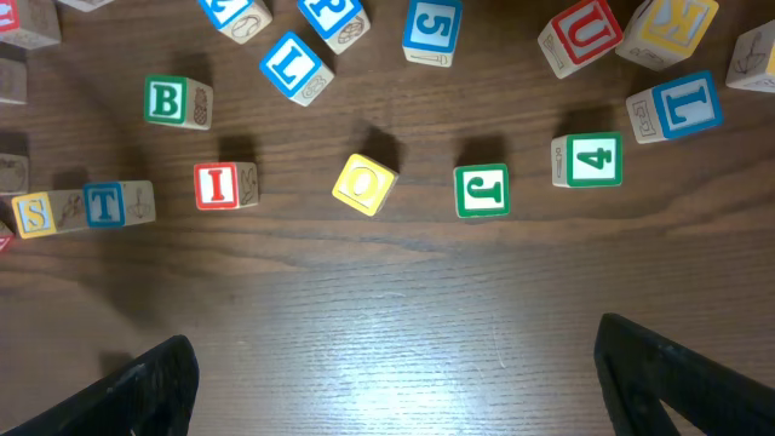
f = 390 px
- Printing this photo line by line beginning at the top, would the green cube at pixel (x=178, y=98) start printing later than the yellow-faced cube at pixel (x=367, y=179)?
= no
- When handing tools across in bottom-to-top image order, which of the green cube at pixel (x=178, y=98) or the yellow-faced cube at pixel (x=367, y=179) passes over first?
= the yellow-faced cube
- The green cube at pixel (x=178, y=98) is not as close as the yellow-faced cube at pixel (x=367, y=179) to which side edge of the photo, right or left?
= right
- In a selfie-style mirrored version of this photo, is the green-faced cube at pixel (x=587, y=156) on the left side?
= yes
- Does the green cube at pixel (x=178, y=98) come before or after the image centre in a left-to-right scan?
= before
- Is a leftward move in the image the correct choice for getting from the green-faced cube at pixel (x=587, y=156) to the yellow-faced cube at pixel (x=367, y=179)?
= yes
